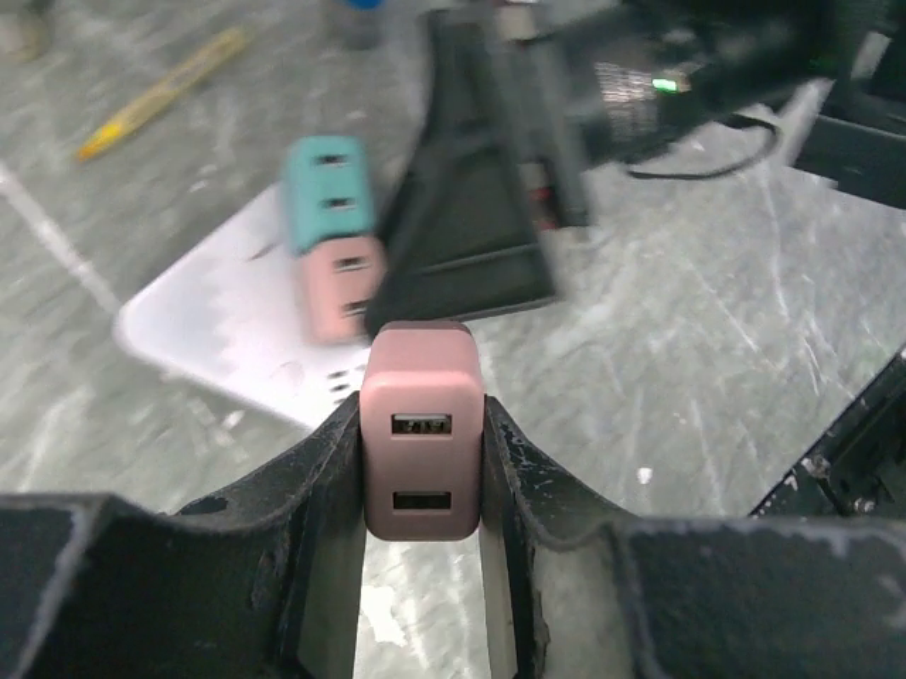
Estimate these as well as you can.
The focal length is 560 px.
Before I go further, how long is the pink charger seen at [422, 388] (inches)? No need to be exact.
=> 2 inches
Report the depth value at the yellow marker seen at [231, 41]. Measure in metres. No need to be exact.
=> 0.28 metres
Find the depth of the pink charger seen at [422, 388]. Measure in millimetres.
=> 111 millimetres
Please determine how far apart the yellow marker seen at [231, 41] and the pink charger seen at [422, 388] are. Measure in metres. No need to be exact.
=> 0.26 metres
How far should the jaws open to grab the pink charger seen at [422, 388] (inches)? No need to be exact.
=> 1 inch
